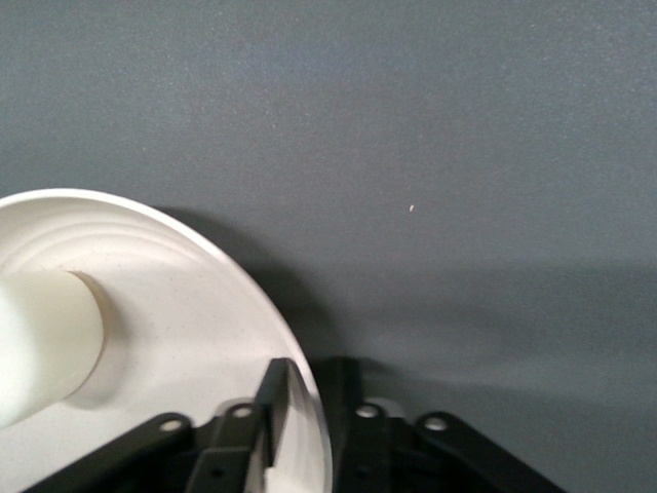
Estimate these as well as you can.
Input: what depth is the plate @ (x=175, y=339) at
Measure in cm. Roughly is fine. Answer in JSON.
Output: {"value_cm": 17}
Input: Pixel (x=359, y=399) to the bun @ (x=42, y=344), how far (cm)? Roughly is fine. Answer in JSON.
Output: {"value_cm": 12}
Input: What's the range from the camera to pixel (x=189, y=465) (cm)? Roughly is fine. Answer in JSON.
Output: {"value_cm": 11}
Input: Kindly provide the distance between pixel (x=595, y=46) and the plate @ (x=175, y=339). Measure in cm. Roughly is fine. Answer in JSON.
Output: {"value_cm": 19}
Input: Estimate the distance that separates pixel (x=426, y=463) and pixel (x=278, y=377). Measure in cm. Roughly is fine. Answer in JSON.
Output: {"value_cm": 6}
